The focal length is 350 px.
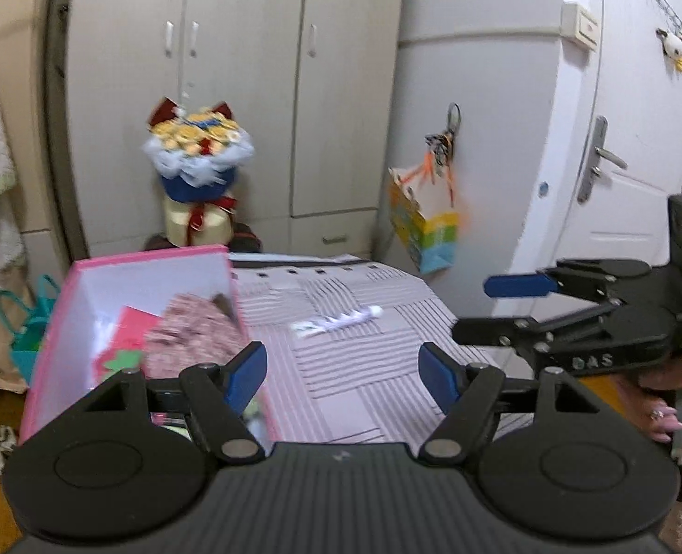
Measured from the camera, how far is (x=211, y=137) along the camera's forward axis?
69.7 centimetres

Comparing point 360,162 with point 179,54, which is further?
point 360,162

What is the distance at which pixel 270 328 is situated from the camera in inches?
18.17

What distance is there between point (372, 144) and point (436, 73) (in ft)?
1.145

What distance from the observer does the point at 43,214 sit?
0.834 metres

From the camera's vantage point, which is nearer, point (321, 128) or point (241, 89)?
point (241, 89)

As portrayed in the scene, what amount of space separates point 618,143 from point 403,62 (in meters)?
0.767

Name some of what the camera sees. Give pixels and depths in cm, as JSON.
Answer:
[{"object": "pink box", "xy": [57, 315], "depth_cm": 26.7}, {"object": "striped cloth", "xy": [357, 352], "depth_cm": 44.5}]

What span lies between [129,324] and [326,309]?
0.285 meters

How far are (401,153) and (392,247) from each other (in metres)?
0.350

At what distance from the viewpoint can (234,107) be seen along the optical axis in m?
0.887

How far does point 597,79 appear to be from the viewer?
20.49 inches

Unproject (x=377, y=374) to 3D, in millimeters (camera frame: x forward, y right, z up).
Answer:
(417, 45, -122)

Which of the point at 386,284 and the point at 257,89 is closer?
the point at 386,284

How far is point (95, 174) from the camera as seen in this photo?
790 millimetres

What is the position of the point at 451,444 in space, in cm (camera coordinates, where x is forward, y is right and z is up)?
(6.2, 2.2, -3.4)

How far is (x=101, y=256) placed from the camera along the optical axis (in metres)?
0.917

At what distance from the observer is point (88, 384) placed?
312 millimetres
